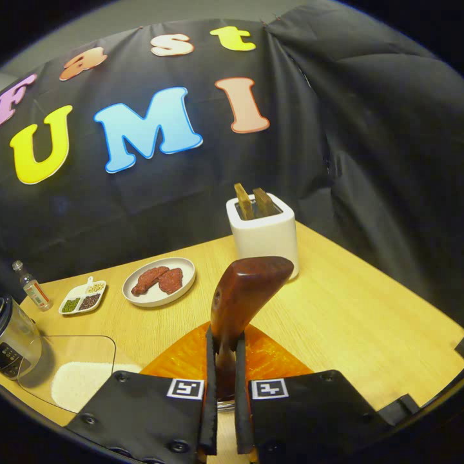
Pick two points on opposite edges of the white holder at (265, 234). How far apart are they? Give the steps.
Real size: about 11.7 cm
Edge pixels: (235, 242), (295, 234)
Apparent size = sqrt((295 - 235)^2 + (242 - 234)^2) = 61 px
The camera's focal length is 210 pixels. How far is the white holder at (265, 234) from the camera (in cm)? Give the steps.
Depth = focal length * real size / apparent size = 210 * 11.7 / 61 = 40.3 cm
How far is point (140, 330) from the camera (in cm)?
37.2
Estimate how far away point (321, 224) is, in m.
0.856
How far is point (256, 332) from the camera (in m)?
0.118
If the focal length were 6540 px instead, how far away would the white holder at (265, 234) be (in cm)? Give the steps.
Depth = focal length * real size / apparent size = 6540 * 11.7 / 61 = 1254.4 cm
